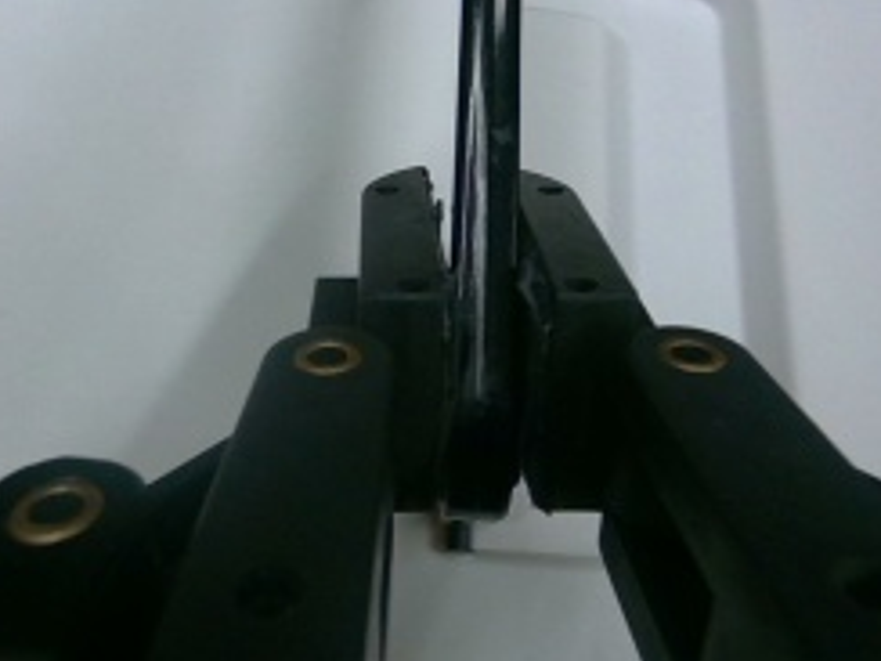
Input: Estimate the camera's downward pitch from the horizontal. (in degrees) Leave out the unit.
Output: 71
